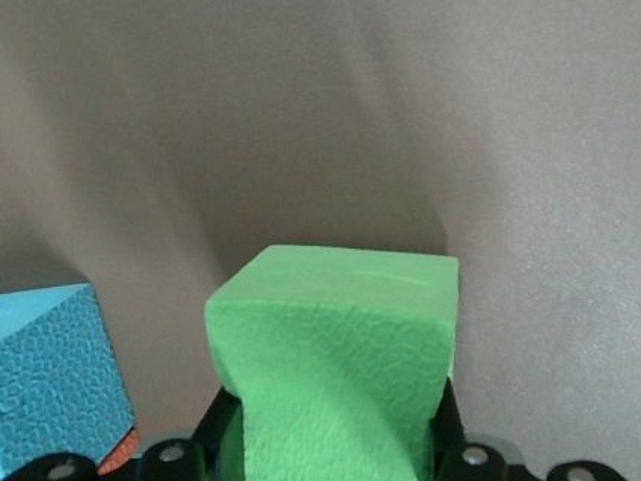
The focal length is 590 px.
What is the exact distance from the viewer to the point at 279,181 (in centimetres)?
19.4

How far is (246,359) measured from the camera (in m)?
0.14

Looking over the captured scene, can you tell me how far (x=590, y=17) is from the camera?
0.520ft

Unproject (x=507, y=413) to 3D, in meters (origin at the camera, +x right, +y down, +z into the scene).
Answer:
(0.065, 0.060, 0.202)

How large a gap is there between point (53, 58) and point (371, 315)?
0.14 meters

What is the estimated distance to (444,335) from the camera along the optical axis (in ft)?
0.42

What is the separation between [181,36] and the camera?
186 mm

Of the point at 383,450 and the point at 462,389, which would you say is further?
the point at 462,389

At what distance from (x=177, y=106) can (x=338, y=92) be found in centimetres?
5.4

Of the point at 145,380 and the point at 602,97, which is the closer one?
the point at 602,97

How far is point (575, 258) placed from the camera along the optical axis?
0.18 metres

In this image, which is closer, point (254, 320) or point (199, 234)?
point (254, 320)

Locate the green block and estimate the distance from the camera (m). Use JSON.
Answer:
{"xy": [334, 386], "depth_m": 0.137}

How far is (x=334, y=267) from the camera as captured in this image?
160mm

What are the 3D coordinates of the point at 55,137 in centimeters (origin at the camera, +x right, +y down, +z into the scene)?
(-9.0, -3.5, 20.6)

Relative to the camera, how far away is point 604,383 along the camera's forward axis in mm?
191

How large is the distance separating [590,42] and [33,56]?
0.18 m

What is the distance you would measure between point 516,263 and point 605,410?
6.2 centimetres
